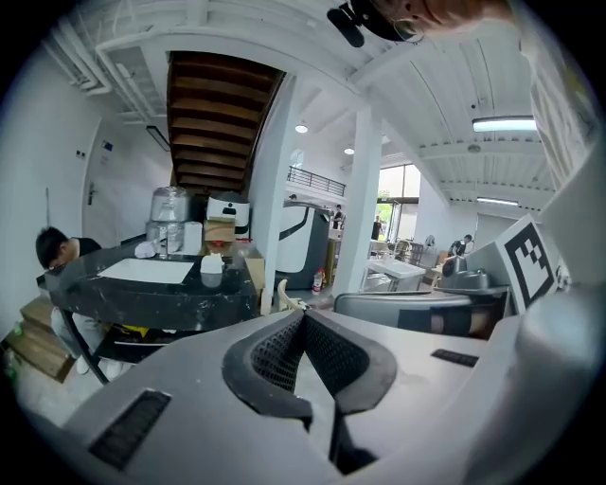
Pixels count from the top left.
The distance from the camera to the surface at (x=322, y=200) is 6.74 m.
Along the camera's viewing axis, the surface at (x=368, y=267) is 1.64 m out.
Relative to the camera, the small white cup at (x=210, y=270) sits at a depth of 0.59 m.
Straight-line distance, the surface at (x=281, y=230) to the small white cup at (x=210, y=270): 1.02 m.
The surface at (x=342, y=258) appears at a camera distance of 1.62 m.
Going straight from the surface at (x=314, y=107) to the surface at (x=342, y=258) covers 5.65 m.
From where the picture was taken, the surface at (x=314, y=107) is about 4.10 m away.
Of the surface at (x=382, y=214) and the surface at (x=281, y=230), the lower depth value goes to the surface at (x=281, y=230).
